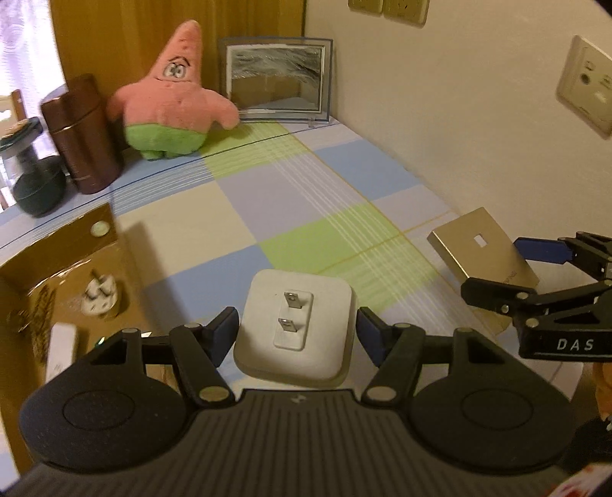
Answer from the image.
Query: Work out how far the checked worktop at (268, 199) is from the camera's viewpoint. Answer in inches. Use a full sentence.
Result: The checked worktop at (268, 199) sits 15.8 in from the camera.
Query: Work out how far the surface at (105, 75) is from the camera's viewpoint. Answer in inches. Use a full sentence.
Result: The surface at (105, 75) sits 14.1 in from the camera.
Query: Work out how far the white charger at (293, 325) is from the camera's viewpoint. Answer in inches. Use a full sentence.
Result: The white charger at (293, 325) sits 5.2 in from the camera.
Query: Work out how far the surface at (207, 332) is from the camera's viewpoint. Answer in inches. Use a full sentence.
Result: The surface at (207, 332) sits 4.2 in from the camera.
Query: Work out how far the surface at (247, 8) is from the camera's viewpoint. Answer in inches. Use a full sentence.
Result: The surface at (247, 8) sits 16.2 in from the camera.
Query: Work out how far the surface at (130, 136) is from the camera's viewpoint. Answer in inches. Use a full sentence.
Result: The surface at (130, 136) sits 15.7 in from the camera.
